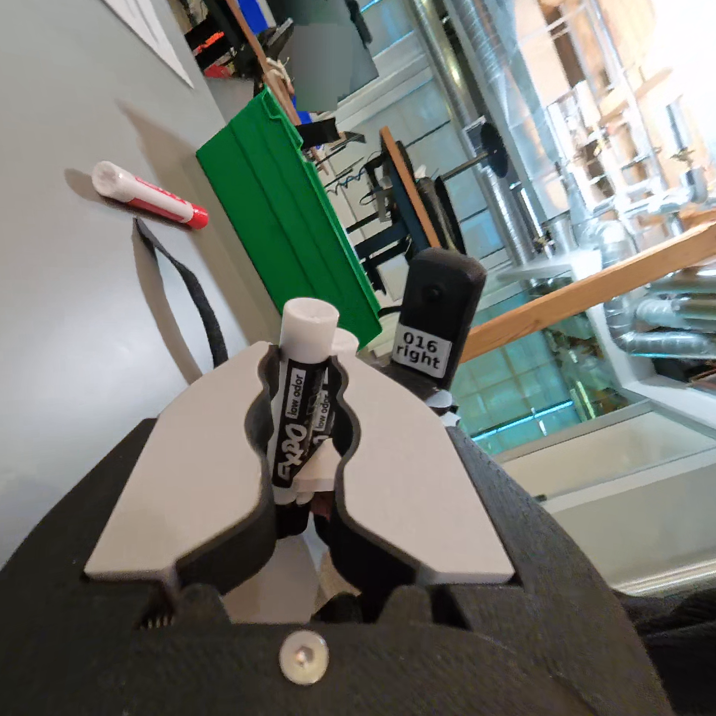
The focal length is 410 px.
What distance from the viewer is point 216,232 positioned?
39.6 cm

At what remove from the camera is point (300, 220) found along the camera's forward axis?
1.461ft

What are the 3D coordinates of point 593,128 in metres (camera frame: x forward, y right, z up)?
(4.155, 2.102, 2.091)

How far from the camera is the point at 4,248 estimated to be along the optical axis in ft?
0.490

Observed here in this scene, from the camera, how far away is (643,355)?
3.842 meters

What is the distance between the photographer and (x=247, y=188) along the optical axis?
0.444m

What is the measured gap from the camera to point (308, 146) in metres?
3.532

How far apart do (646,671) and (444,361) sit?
22.5cm

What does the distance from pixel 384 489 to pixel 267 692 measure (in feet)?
0.128

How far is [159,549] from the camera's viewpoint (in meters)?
0.061

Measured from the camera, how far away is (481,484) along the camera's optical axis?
0.081 meters

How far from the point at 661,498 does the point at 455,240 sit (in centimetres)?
232.4

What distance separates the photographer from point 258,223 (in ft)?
1.486

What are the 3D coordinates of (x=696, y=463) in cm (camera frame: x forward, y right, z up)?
(283.5, 210.8, -68.3)

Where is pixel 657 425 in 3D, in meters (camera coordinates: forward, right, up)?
(3.631, 2.400, -0.566)

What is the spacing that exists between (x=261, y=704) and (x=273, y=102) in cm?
53.4

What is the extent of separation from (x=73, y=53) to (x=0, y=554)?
33.9 centimetres

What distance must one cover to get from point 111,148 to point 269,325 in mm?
206
